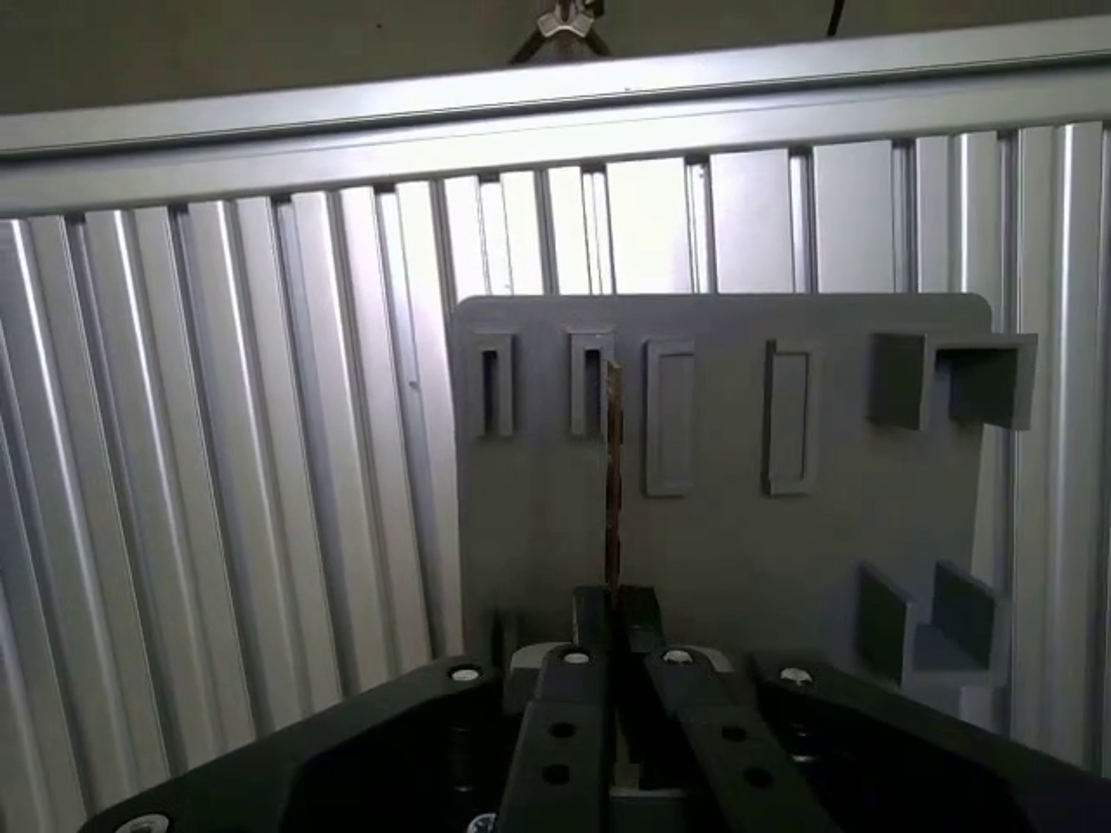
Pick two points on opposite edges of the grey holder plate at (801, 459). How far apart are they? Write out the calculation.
Real size ≈ 20.4 cm
Edges: (459, 490), (974, 490)
Size in the image = 974 - 459 = 515 px
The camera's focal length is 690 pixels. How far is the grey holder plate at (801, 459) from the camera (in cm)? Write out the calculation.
Depth = focal length × real size / size in the image = 690 × 20.4 / 515 = 27.3 cm
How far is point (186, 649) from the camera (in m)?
0.285
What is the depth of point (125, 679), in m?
0.286
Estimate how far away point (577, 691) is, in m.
0.105
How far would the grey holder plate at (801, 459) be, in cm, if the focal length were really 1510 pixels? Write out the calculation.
Depth = focal length × real size / size in the image = 1510 × 20.4 / 515 = 59.8 cm
